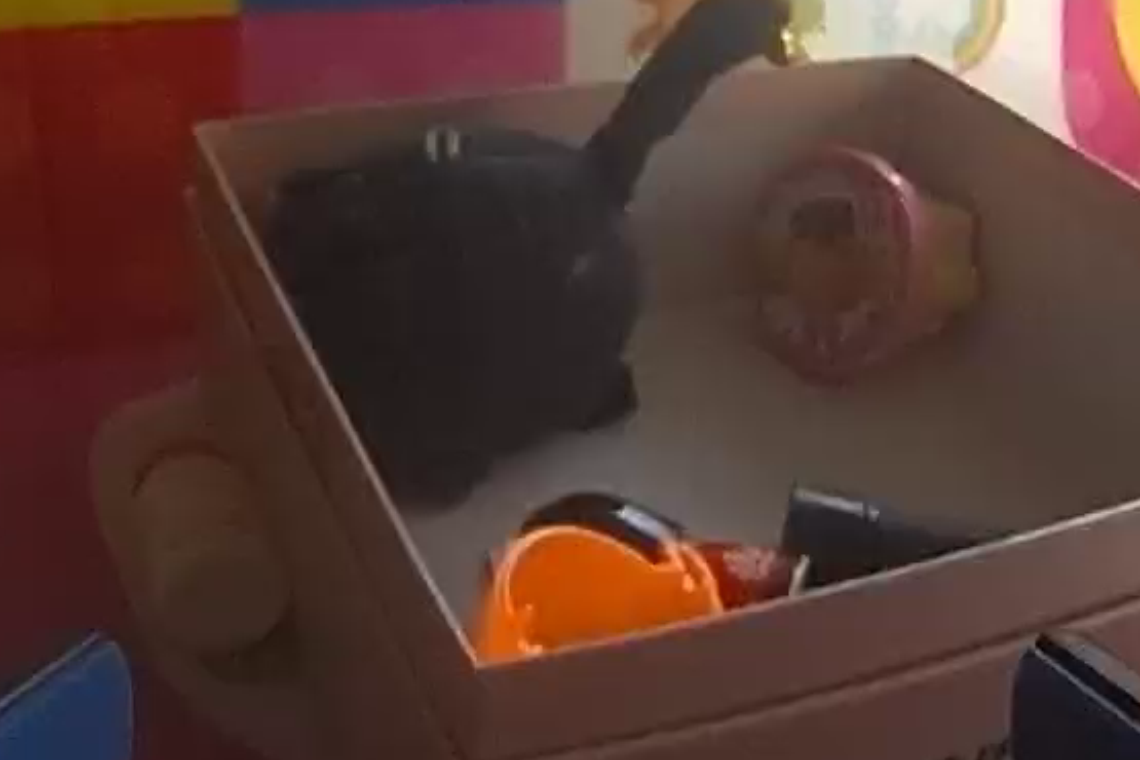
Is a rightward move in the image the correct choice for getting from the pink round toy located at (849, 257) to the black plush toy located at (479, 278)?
No.
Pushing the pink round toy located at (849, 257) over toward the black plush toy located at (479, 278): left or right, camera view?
Left.
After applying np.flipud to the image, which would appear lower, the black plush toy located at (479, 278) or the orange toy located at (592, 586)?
The black plush toy.
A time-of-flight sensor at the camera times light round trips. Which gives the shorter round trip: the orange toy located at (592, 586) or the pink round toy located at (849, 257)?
The orange toy.
